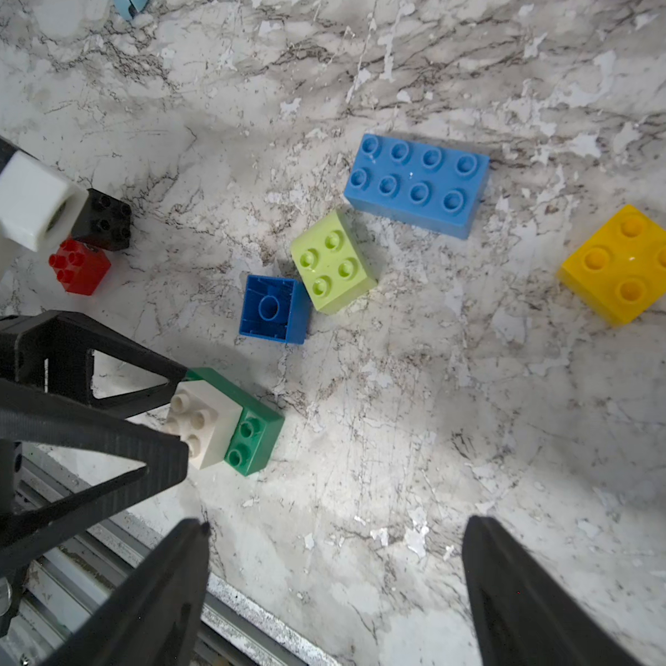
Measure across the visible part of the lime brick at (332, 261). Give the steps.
Actual span ≈ 3.3 cm
Edges: (301, 279), (357, 249)
Span in the image = √((357 − 301)² + (279 − 249)²) = 64 px
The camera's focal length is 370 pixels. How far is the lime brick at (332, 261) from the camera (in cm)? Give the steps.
Distance = focal length × actual span ÷ span in the image = 370 × 3.3 ÷ 64 = 19.1 cm
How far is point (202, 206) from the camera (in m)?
0.258
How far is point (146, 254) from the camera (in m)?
0.275
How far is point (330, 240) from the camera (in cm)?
19.4
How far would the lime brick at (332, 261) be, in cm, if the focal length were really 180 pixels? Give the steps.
Distance = focal length × actual span ÷ span in the image = 180 × 3.3 ÷ 64 = 9.3 cm
